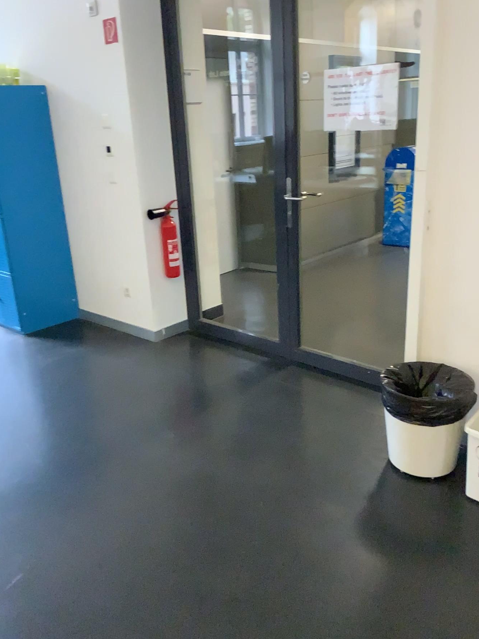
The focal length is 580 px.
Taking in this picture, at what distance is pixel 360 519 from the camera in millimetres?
2203

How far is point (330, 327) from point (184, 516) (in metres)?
2.13

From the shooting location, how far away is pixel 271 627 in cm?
176

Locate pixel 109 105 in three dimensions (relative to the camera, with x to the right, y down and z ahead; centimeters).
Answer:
(-85, -139, 373)

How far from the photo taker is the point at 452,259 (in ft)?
8.09

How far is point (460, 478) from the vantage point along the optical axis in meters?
2.33

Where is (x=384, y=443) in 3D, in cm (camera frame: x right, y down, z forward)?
(66, 56, 262)

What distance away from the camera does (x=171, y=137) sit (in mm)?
3804

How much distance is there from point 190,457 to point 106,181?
2178 millimetres

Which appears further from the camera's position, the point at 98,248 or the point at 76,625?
the point at 98,248

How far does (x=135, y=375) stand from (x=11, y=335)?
1.30 m

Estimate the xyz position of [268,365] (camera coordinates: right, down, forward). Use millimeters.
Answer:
(182, 284, 3592)

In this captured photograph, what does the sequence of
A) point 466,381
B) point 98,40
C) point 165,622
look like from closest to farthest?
point 165,622 → point 466,381 → point 98,40

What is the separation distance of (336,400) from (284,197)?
3.95ft

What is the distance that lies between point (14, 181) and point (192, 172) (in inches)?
49.4

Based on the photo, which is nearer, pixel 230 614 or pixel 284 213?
pixel 230 614

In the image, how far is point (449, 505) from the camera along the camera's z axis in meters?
2.25

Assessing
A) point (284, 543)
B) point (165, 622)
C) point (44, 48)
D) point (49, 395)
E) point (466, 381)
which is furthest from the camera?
point (44, 48)

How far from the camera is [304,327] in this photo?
4.08m

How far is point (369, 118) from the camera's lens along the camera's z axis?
114 inches

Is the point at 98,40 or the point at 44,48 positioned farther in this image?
the point at 44,48

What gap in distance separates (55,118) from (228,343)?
2.08 m

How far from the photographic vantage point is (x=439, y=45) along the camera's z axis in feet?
7.38
